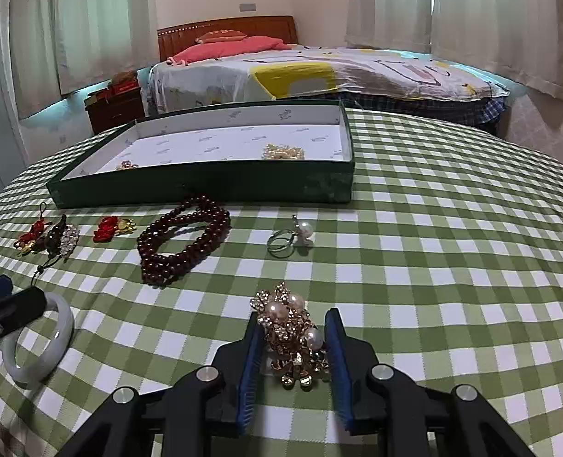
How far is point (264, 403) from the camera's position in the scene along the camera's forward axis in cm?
10.0

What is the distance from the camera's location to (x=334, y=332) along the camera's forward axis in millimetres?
95

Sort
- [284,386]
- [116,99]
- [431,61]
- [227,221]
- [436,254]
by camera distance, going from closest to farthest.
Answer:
1. [284,386]
2. [436,254]
3. [227,221]
4. [431,61]
5. [116,99]

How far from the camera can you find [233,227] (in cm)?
19.8

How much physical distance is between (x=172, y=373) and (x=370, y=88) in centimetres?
80.0

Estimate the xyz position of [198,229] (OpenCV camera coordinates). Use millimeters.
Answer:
(-60, 0, 199)

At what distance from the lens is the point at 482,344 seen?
0.107m

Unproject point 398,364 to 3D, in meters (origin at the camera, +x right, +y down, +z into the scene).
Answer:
(0.052, 0.060, 0.108)

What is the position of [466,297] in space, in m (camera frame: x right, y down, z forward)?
(0.105, 0.037, 0.131)

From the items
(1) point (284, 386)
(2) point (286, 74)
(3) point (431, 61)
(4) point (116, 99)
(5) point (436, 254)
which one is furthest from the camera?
(4) point (116, 99)

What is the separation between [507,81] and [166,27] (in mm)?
2582

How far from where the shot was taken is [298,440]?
3.37 inches

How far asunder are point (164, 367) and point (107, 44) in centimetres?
263.7

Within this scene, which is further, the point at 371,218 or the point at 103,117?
the point at 103,117

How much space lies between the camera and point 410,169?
0.258 meters

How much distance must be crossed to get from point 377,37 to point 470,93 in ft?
3.385

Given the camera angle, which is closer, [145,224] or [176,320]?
[176,320]

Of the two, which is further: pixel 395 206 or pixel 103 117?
pixel 103 117

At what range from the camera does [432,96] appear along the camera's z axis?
81.6cm

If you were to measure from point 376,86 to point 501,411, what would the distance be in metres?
0.811

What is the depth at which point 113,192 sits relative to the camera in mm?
233

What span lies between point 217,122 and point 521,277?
40.6cm

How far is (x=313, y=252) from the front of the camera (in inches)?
6.79
